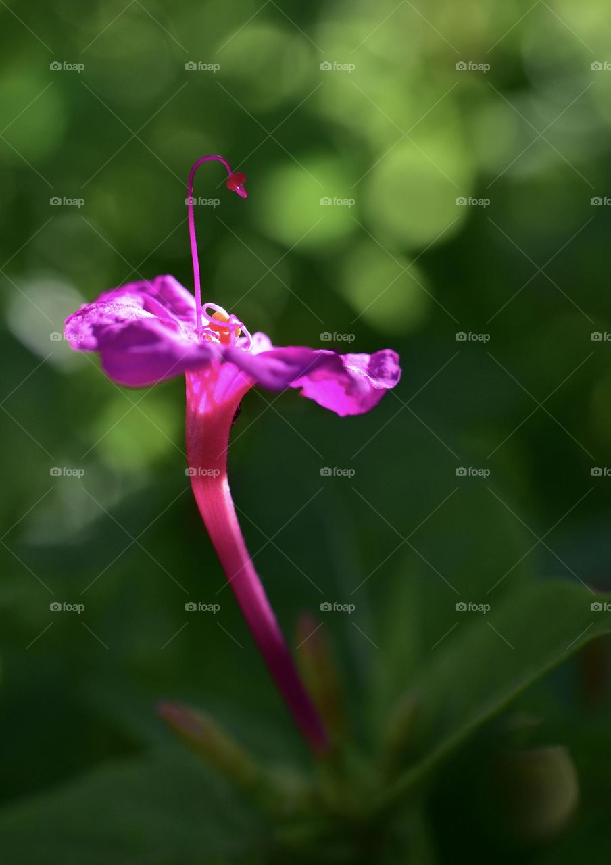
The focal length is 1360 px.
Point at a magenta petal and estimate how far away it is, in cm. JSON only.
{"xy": [323, 374], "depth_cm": 10.5}
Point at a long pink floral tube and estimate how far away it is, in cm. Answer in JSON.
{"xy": [228, 534], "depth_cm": 11.3}
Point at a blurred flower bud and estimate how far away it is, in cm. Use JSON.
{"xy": [321, 674], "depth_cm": 12.7}
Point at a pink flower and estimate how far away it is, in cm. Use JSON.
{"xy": [213, 402], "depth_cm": 11.0}
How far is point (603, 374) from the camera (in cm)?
16.1
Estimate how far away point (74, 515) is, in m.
0.153
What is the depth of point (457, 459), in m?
0.158
